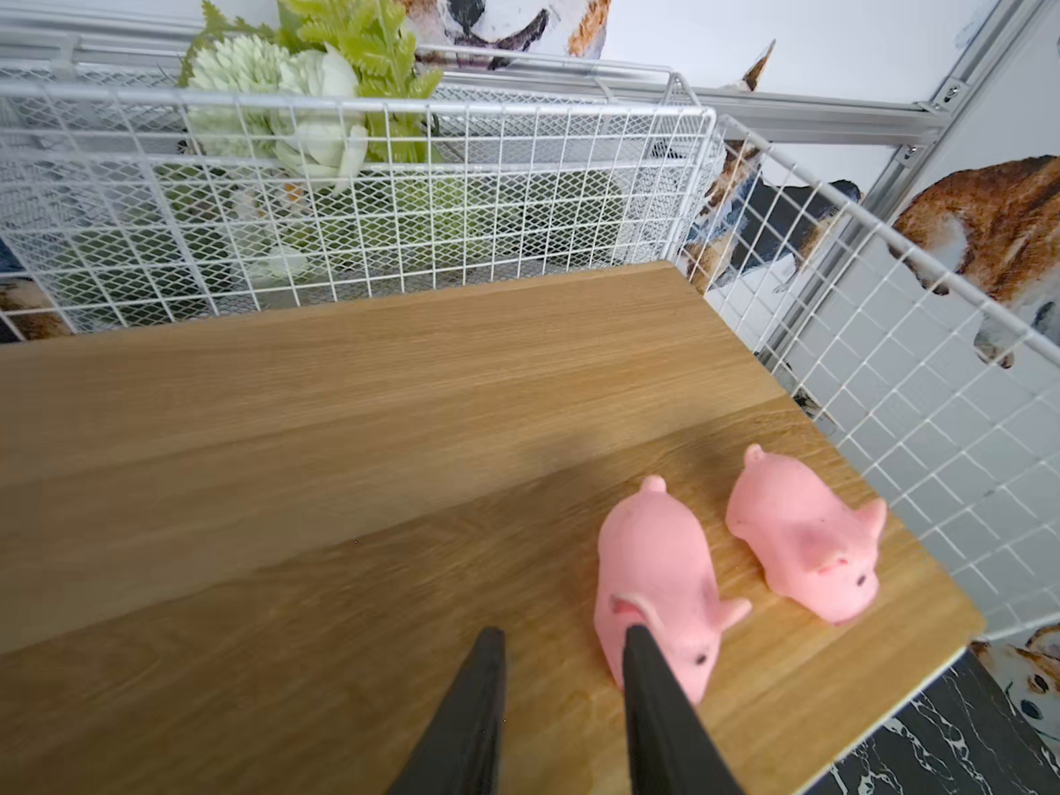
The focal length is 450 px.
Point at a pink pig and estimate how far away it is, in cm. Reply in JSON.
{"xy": [687, 613], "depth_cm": 10.0}
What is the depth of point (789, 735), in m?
0.11
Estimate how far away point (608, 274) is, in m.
0.22
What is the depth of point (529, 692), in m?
0.11
